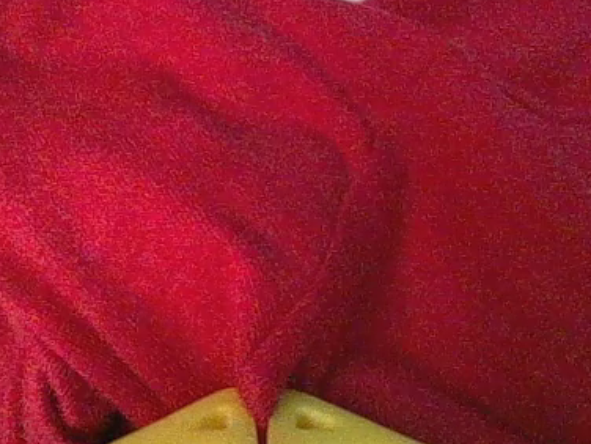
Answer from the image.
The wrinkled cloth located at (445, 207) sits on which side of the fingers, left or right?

right

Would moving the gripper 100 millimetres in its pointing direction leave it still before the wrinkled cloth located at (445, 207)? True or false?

false

